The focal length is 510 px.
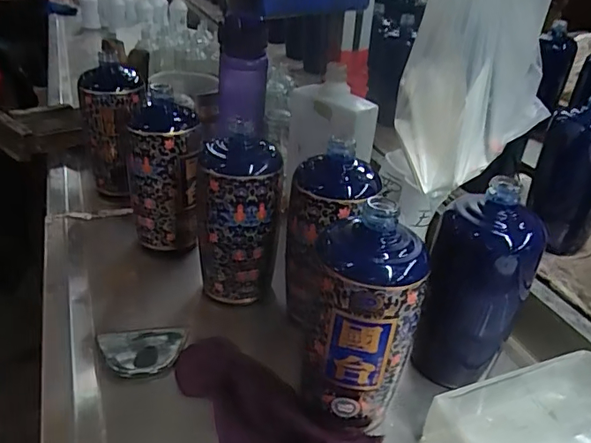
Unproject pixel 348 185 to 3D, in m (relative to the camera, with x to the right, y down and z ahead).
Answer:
(0.047, -0.032, 0.454)

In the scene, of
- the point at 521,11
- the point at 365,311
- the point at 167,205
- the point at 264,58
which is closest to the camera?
the point at 365,311

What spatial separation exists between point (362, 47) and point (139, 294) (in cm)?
41.7

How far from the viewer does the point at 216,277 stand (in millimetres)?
521

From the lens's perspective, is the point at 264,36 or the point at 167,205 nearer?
the point at 167,205

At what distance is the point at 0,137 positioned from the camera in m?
0.796

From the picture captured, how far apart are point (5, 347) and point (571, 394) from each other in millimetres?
1401

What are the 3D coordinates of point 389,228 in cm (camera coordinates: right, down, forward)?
(6.5, 0.5, 35.1)

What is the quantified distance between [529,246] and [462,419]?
0.469ft

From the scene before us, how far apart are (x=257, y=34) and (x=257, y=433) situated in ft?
1.901

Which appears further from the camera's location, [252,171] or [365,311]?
[252,171]

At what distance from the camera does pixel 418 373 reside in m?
0.488

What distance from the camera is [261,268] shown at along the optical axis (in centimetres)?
52.3

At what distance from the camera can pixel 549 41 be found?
92.4cm

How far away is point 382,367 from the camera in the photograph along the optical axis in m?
0.370

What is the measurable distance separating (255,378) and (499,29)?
0.364 m

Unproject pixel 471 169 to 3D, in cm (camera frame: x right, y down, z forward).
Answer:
(18.1, -5.3, 52.6)

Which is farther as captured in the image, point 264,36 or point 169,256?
point 264,36

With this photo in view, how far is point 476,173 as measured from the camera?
1.764ft

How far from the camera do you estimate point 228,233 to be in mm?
489

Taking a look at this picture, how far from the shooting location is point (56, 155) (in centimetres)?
79.2

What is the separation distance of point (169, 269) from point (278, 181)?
199 mm

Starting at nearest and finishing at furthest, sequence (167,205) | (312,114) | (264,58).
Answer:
(167,205) → (312,114) → (264,58)
